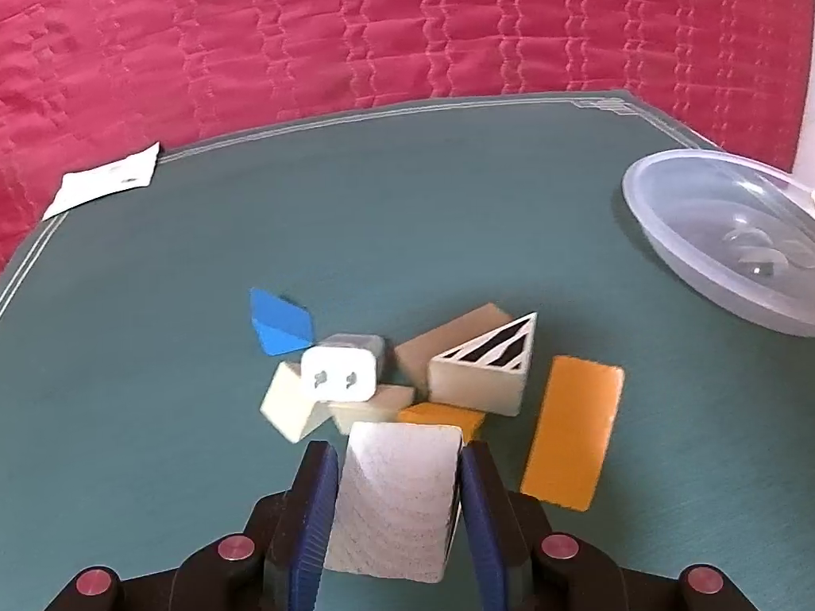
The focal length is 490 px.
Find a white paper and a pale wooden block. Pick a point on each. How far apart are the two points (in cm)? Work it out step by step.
White paper: at (132, 171), depth ≈ 49.2 cm
Pale wooden block: at (388, 400), depth ≈ 20.6 cm
Difference across the image ≈ 37.8 cm
Depth difference = 49.2 - 20.6 = 28.6 cm
Distance = √(difference across the image² + depth difference²) = √(37.8² + 28.6²) = 47.4 cm
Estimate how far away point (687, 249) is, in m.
0.245
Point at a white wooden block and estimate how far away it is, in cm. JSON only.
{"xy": [397, 497], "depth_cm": 11.1}
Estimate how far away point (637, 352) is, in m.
0.238
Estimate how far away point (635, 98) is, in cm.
57.4
